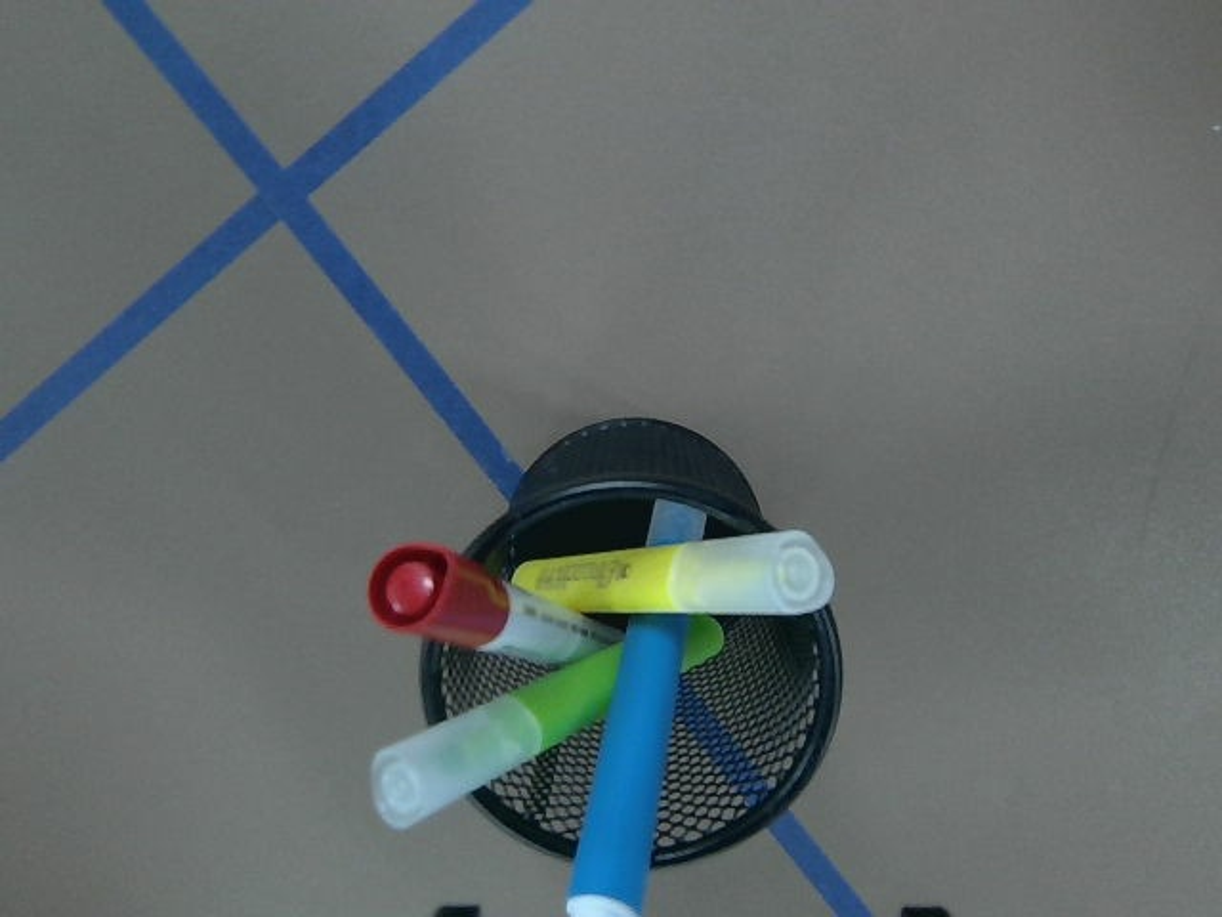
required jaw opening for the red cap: 15 mm.
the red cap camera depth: 150 mm.
